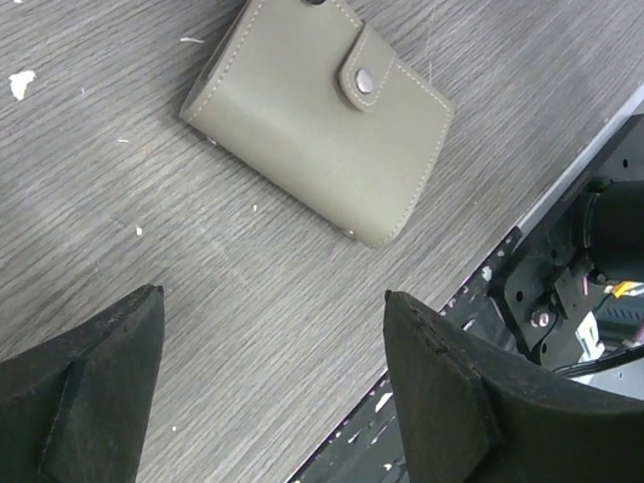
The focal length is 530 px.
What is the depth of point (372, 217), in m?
0.221
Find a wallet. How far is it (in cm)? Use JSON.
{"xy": [308, 98], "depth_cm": 19.6}
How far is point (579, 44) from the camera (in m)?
0.338
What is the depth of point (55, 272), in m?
0.179
